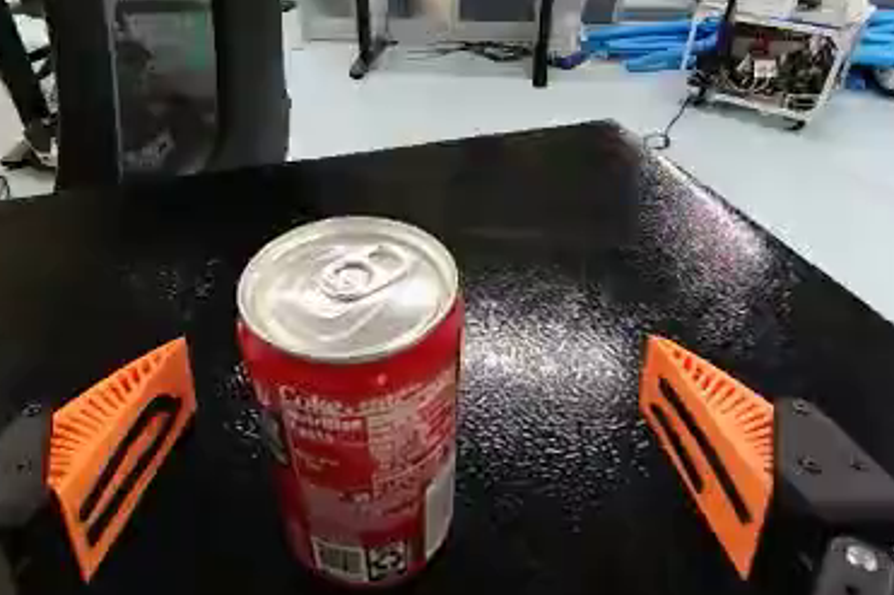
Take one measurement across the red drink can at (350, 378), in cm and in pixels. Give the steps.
Real span ≈ 11.1 cm
Edge pixels: (350, 218), (350, 586)
Span in the image = 586 - 218 = 368 px
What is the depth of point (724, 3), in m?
2.316
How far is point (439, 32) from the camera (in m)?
3.218
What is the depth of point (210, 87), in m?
0.591
